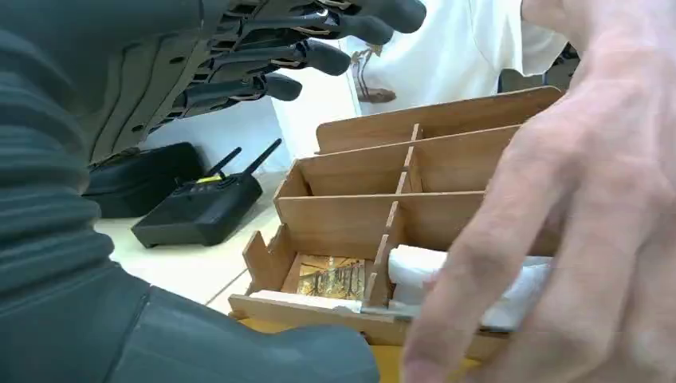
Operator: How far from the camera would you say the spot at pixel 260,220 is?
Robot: about 505mm
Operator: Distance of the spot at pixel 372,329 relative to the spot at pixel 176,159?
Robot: about 729mm
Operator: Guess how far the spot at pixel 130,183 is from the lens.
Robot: about 697mm
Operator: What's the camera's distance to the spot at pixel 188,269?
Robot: about 426mm
